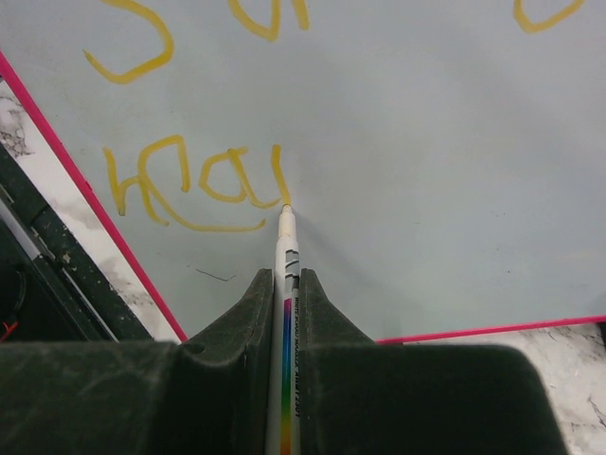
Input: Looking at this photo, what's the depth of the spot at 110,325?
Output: 32.4 cm
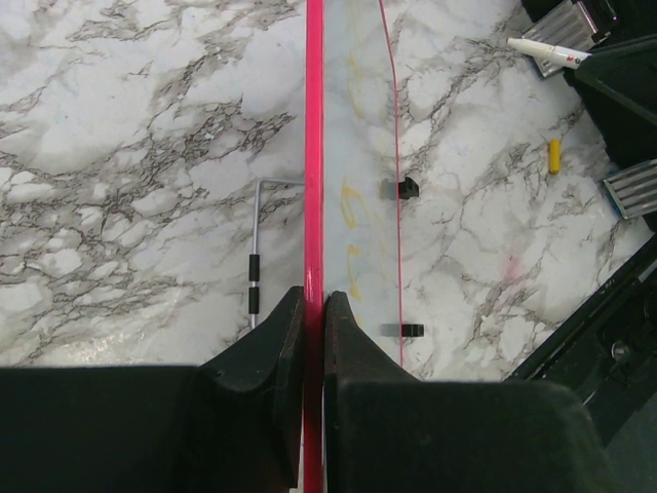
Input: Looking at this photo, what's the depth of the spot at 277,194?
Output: 41.0 cm
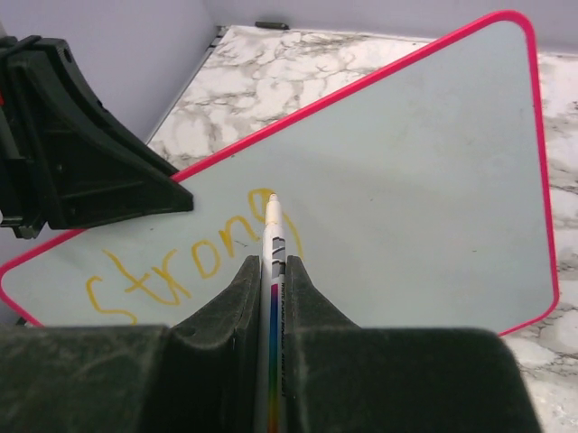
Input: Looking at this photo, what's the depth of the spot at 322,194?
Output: 26.0 cm
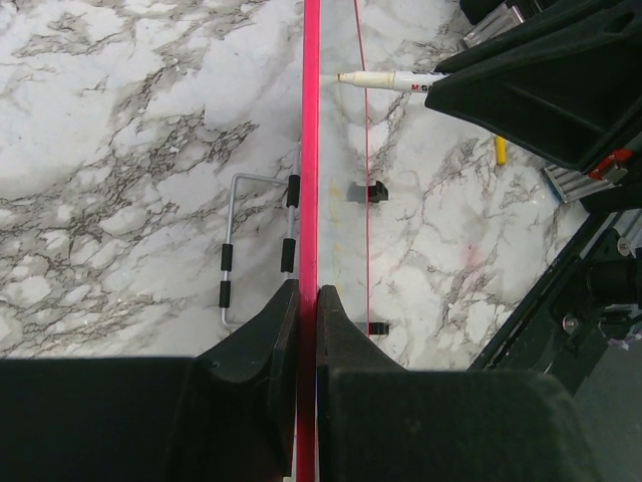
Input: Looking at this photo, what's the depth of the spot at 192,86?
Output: 39.9 cm
